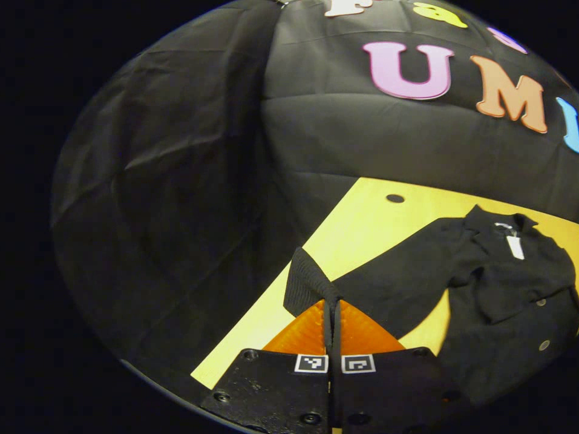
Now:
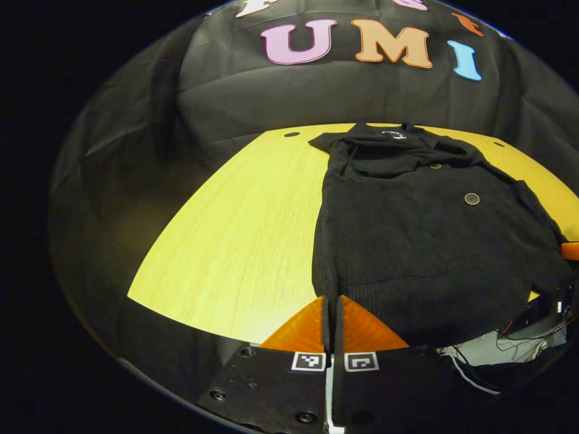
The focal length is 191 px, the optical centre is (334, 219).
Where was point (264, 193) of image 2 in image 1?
hidden
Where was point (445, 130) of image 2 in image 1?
[543, 216]
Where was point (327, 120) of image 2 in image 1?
[434, 181]
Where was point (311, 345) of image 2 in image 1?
on the gripper
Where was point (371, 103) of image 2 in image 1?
[481, 170]
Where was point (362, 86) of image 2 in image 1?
[477, 147]
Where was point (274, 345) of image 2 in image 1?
on the gripper
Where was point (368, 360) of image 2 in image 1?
on the gripper
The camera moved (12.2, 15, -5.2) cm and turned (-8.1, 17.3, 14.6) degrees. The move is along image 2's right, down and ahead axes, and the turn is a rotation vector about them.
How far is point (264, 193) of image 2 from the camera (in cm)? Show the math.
Match in image 1: hidden, so can't triangulate
Depth ≈ 26.8 cm
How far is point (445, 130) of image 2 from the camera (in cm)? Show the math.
Match in image 1: (543, 216)
Lens distortion: too large to triangulate
Depth ≈ 59.6 cm
